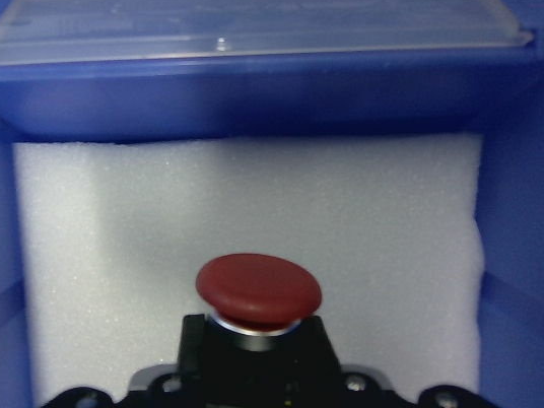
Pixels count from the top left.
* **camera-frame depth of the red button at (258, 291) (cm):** 14.0
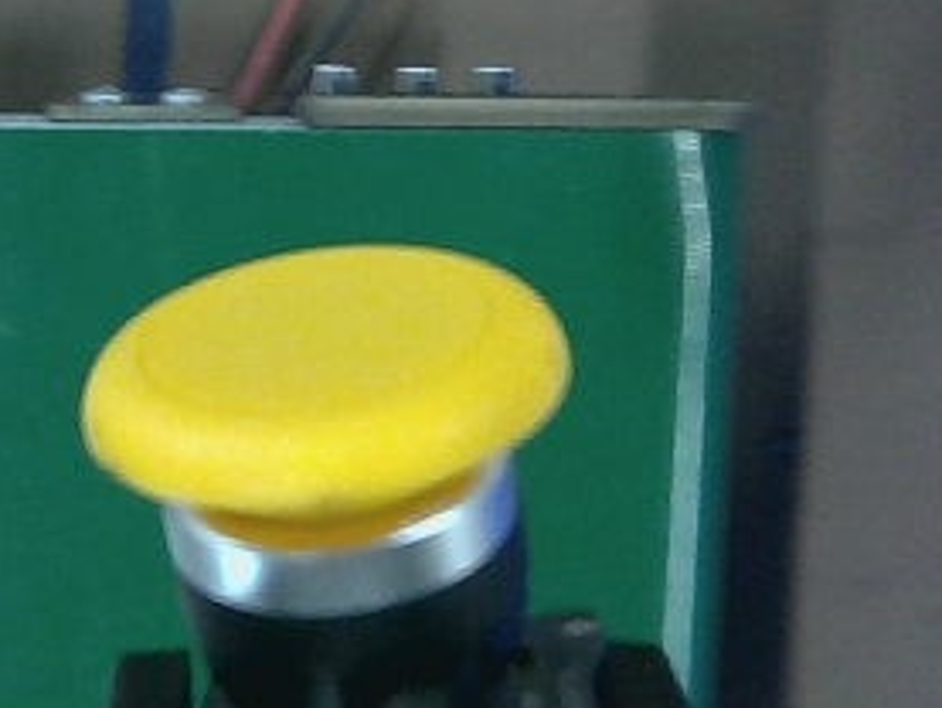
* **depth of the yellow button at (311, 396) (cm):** 13.7
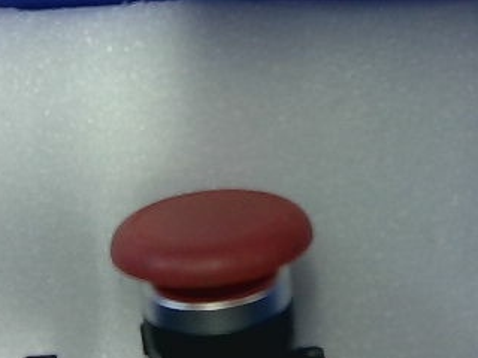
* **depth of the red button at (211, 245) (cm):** 12.9
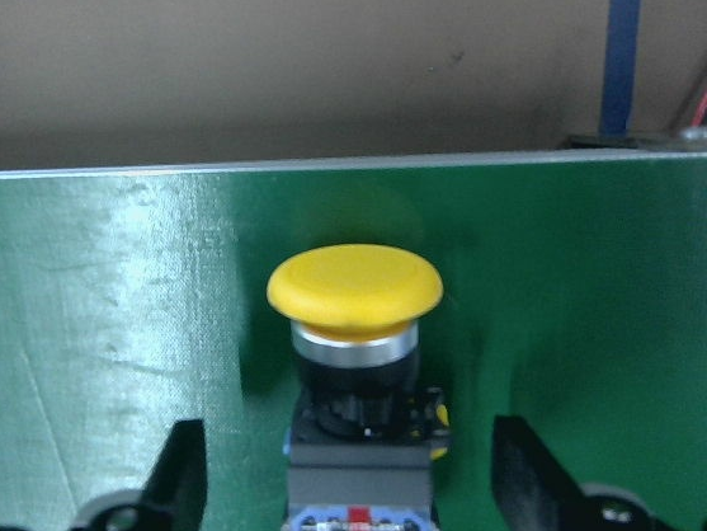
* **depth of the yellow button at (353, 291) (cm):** 13.6
